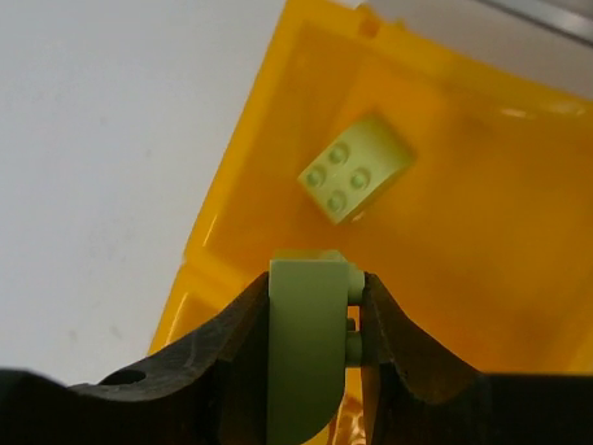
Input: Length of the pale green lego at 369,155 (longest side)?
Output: I make the pale green lego at 369,155 about 5 cm.
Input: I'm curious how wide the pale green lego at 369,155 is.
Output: About 3 cm, judging by the image.
